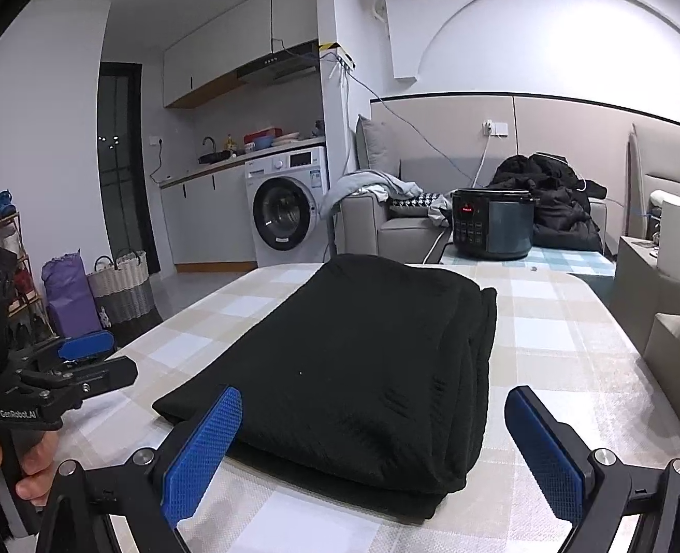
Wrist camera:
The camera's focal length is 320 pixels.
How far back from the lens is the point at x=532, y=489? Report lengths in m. 0.147 m
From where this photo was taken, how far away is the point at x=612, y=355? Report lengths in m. 0.258 m
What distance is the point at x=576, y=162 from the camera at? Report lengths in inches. 73.0 in
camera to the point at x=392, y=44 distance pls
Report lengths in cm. 219.1 cm
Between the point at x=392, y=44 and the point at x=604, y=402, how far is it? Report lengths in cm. 293.4 cm
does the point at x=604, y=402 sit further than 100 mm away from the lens yes
